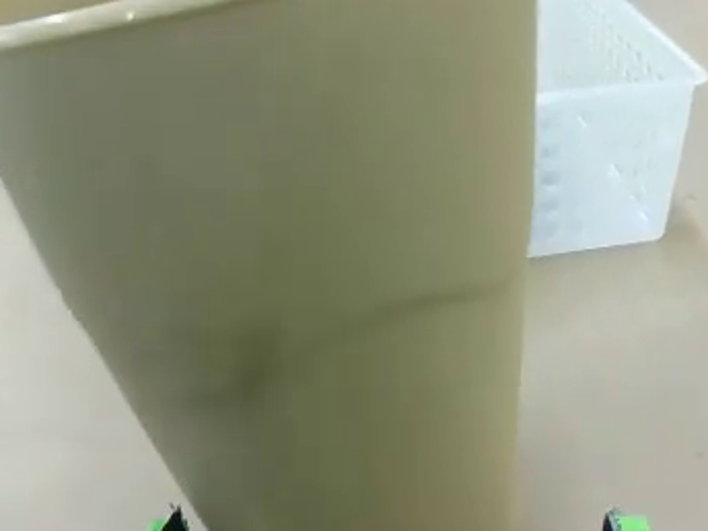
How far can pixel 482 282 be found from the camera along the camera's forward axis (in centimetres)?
10.1

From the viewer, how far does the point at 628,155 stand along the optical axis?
0.253 m

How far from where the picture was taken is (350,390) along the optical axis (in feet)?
0.325

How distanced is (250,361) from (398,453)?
0.097ft

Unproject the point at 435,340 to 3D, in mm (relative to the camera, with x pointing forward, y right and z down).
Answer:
(100, 11, 10)

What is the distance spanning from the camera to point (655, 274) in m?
0.268

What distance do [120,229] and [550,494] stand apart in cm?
15.6

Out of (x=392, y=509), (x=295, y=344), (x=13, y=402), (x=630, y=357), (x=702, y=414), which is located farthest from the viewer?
(x=13, y=402)

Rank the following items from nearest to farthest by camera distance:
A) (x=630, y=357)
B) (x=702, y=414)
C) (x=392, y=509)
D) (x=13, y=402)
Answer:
(x=392, y=509) → (x=702, y=414) → (x=630, y=357) → (x=13, y=402)

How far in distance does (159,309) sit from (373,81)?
0.127 ft

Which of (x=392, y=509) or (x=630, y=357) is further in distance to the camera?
(x=630, y=357)

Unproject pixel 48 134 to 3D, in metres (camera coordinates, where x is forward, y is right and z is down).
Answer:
(0.077, -0.034, -0.015)

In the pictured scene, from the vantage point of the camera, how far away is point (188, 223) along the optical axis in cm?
8.1

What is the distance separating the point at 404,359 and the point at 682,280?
0.657 ft

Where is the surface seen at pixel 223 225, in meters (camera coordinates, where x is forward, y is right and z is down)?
(0.081, -0.014, -0.004)

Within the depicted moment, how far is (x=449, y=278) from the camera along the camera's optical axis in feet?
0.313

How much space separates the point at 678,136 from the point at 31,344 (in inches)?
10.67

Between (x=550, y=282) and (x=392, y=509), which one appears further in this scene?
(x=550, y=282)

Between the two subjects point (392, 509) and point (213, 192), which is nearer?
point (213, 192)

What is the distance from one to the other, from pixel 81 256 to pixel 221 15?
39mm

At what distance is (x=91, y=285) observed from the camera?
0.092 m

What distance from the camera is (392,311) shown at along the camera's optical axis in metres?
0.093

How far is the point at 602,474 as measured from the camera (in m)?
0.199
